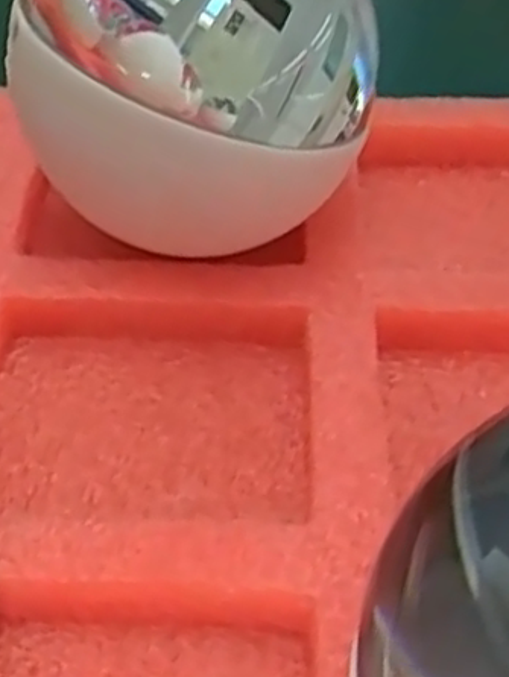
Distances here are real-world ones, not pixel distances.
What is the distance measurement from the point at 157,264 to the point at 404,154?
84 mm

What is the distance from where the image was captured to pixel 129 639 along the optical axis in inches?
5.99

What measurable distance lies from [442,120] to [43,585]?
0.162 metres

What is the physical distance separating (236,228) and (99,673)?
0.315ft

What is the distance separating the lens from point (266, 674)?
0.489 ft

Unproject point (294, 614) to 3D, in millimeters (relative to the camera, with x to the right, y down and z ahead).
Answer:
(7, 45, 149)

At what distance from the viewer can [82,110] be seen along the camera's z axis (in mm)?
181

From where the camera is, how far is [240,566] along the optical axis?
153 millimetres

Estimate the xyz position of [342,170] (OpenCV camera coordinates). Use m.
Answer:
(0.018, -0.035, 0.197)

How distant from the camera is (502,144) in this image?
0.248 meters

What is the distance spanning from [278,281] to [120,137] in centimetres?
4.5

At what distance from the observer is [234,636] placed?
15.4 cm

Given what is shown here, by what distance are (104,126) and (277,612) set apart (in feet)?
0.319

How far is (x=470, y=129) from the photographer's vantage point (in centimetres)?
24.7

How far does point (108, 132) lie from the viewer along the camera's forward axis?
0.182 meters

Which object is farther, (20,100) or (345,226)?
(345,226)

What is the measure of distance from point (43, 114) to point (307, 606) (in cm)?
11.2

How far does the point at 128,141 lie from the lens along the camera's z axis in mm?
183

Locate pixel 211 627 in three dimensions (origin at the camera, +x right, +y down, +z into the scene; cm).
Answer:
(-0.7, 5.0, 15.5)
